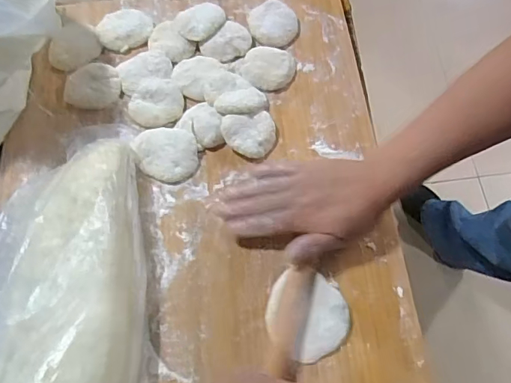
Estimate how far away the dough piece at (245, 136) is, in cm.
54.6
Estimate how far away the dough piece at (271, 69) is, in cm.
59.7
